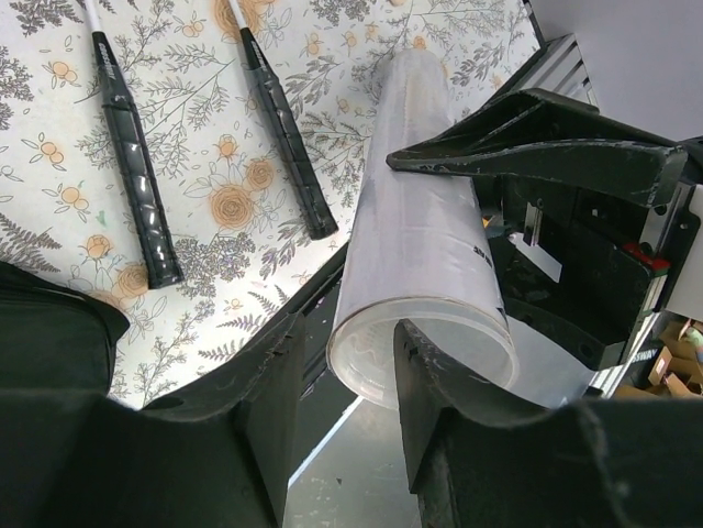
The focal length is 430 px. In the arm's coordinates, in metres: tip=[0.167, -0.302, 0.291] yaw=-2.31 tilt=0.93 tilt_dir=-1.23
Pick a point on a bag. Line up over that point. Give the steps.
Bag: pixel (59, 334)
Spot straight below the gripper: (347, 323)
Error right in the picture ≈ -0.096 m
Error up in the picture ≈ -0.049 m
Picture right, in the arm's axes = (cos(yaw), sin(yaw)) = (cos(-2.31), sin(-2.31)) = (-0.674, -0.739)
Picture up, in the arm's axes = (-sin(yaw), cos(yaw)) = (0.739, -0.674)
Move = error right * picture right + error up * picture up = -0.096 * (-0.674, -0.739) + (-0.049) * (0.739, -0.674) = (0.028, 0.104) m
Goal = tip + move = (0.167, -0.302) + (0.028, 0.104) = (0.195, -0.198) m
Length of the move = sqrt(0.028^2 + 0.104^2) = 0.108 m
Lined up already (within 0.02 m)? 0.108 >= 0.02, so no
